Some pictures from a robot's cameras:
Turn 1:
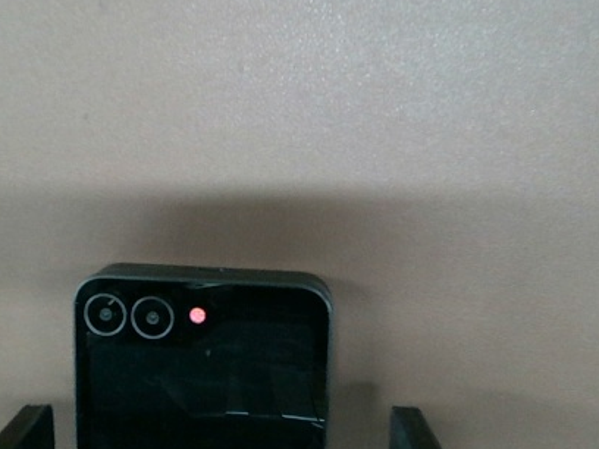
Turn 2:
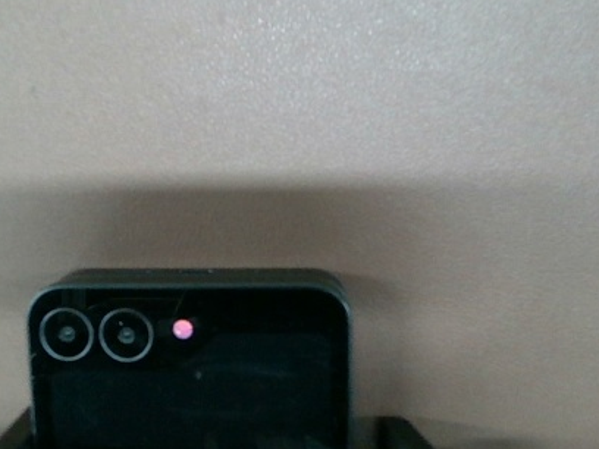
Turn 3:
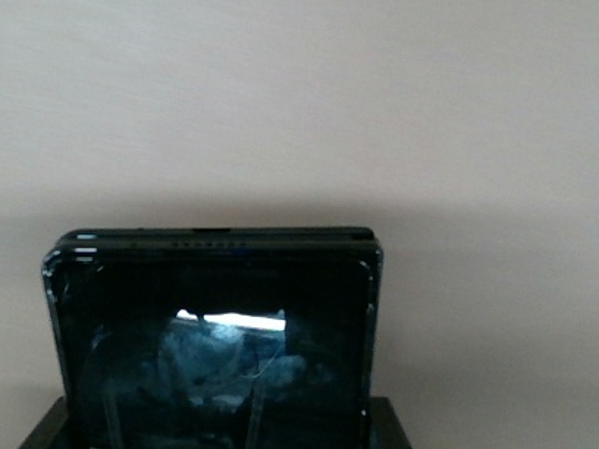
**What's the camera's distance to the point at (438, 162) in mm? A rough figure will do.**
187

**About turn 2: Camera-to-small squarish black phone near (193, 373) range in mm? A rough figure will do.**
122

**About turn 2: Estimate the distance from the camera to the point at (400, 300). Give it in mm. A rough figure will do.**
135

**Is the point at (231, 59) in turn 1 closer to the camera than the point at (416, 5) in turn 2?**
no

